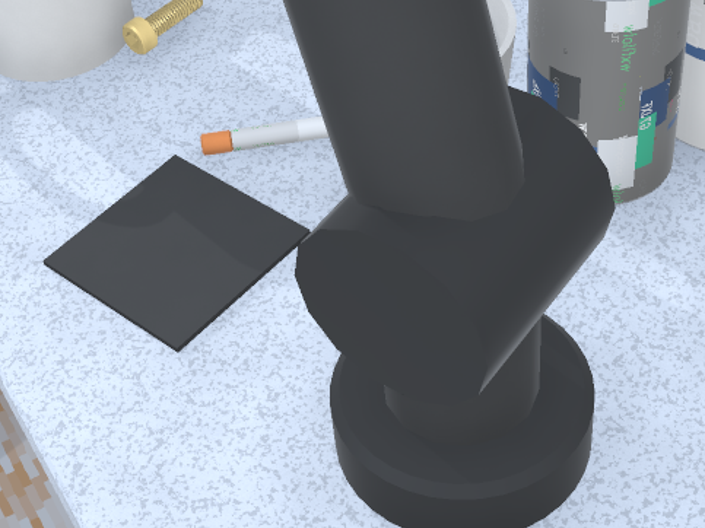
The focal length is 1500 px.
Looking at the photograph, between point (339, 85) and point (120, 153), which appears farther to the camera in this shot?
point (120, 153)

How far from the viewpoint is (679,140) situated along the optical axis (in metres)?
0.706

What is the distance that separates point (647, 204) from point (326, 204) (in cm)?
14.4

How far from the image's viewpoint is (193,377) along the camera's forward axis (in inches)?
24.80

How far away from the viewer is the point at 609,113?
63.5 centimetres

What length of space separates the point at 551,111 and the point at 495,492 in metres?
0.139

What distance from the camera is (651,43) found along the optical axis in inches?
24.07

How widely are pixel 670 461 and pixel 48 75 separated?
14.81 inches

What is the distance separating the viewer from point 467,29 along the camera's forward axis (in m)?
0.445

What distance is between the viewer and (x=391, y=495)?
555 millimetres

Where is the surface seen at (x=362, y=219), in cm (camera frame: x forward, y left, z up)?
(47.6, -0.3, 1.4)

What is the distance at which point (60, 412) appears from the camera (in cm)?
62.2

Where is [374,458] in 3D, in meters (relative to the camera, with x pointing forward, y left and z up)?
(0.553, -0.008, -0.072)

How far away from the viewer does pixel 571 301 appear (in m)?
0.644

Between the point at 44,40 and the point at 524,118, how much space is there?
0.335 metres

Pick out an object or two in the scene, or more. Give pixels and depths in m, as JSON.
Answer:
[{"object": "bolt", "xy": [159, 22], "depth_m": 0.777}, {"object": "tile", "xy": [177, 251], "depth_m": 0.677}, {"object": "can", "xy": [613, 32], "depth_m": 0.604}]
